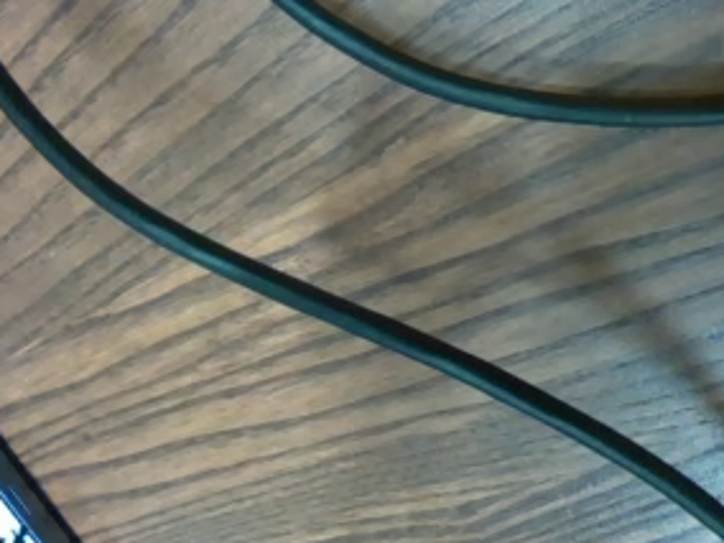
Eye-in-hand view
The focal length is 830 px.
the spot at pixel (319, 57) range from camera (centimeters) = 14.7
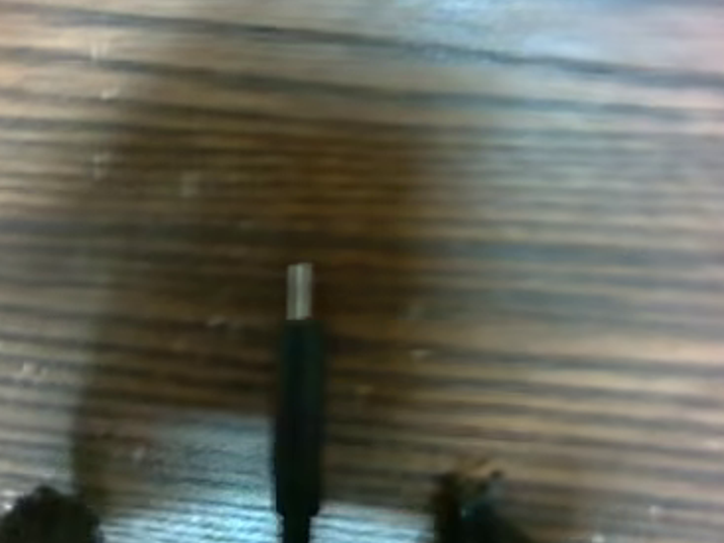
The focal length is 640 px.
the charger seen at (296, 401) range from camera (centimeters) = 9.2
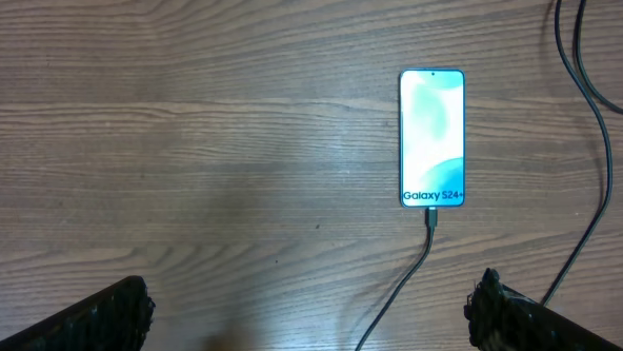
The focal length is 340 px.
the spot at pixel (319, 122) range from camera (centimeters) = 39.2
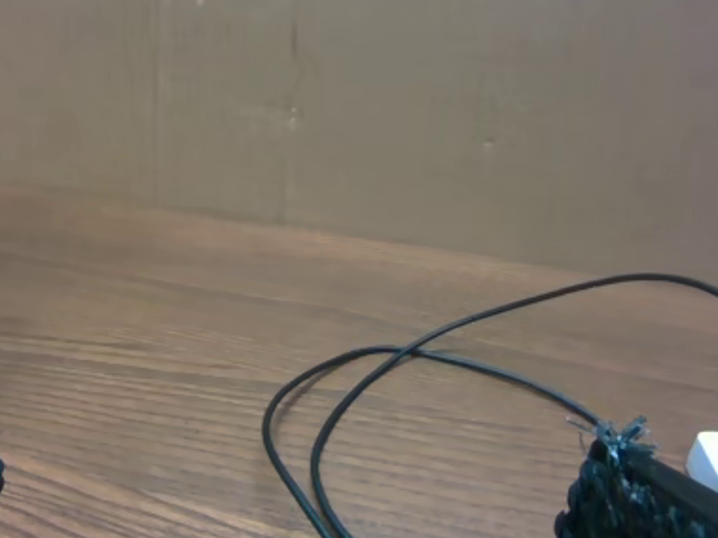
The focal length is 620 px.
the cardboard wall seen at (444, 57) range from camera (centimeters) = 56.2
